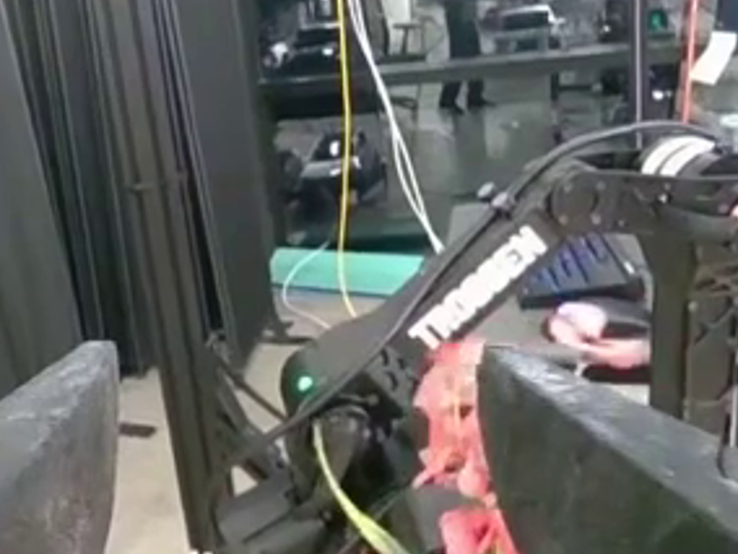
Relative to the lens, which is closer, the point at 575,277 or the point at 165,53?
the point at 165,53

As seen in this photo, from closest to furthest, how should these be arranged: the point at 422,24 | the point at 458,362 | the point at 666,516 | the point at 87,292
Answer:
1. the point at 666,516
2. the point at 458,362
3. the point at 87,292
4. the point at 422,24

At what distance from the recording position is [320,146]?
12.323ft

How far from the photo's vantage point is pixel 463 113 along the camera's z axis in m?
3.701

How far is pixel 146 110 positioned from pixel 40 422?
0.512 meters

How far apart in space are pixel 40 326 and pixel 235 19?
1384 millimetres

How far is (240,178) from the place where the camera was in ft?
10.510

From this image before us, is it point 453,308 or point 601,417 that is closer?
point 601,417

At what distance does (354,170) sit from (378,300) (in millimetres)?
603

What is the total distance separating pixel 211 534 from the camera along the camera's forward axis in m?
0.683

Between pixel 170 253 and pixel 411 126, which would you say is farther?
pixel 411 126

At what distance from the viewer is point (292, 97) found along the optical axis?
12.140 ft

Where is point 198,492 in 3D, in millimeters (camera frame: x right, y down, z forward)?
(-137, 172, 670)

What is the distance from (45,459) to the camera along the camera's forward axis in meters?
0.072

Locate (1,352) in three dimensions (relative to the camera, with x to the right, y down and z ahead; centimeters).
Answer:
(-115.0, 24.0, 251.0)

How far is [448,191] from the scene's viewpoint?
378.7 centimetres

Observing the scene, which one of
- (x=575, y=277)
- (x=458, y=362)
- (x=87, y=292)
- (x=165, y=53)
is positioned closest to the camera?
(x=458, y=362)

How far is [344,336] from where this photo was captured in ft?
1.713

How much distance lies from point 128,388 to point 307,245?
1229 mm

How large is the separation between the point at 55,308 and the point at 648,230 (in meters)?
2.465

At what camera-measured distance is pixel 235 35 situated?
315.0cm

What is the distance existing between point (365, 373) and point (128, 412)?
2.517m

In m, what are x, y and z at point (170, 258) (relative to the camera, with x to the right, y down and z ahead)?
(-0.144, -0.013, 0.596)
